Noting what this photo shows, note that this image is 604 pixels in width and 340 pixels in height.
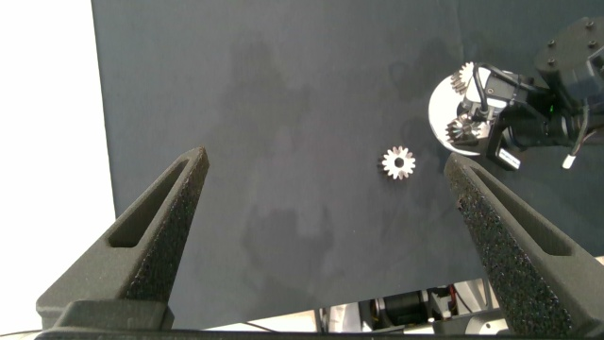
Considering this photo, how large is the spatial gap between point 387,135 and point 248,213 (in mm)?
255

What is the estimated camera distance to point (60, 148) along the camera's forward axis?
1.516ft

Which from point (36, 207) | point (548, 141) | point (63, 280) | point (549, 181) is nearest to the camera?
point (63, 280)

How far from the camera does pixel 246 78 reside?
0.491 metres

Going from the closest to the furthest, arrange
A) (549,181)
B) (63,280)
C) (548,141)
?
(63,280) → (548,141) → (549,181)

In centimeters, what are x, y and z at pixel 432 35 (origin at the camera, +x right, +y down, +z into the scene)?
(22.4, -23.0, 52.1)

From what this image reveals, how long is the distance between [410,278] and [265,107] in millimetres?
354

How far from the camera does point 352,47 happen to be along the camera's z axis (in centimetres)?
50.9

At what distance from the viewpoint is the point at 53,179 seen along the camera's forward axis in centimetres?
45.7

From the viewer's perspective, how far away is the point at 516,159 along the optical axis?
1.434ft

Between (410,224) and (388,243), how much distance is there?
4.6cm

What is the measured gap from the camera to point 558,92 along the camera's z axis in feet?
1.009

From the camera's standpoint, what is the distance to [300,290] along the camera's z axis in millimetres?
468

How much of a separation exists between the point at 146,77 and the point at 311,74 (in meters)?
0.262

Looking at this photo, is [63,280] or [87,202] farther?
[87,202]

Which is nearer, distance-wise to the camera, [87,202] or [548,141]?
[548,141]

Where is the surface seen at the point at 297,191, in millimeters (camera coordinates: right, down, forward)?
(-6, 34, 482)

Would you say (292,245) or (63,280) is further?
(292,245)

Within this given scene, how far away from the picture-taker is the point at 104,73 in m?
0.476

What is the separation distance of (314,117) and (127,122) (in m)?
0.291

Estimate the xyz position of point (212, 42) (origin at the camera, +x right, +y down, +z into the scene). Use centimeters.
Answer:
(-14.4, -20.5, 49.2)

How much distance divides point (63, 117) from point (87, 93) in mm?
51

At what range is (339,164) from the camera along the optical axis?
0.490 m
